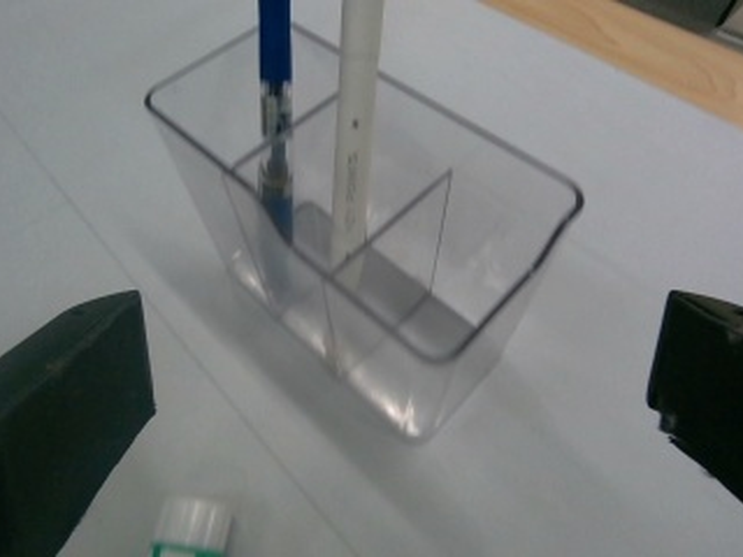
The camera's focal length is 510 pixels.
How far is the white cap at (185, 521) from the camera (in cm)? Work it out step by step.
Real span: about 2.2 cm
Endpoints: (161, 519), (228, 527)
Span in pixels = sqrt((228 - 161)^2 + (527 - 519)^2) = 67 px
Depth = focal length * real span / span in pixels = 510 * 2.2 / 67 = 16.7 cm
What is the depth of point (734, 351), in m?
0.072
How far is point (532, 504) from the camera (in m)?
0.185
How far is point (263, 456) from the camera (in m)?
0.199
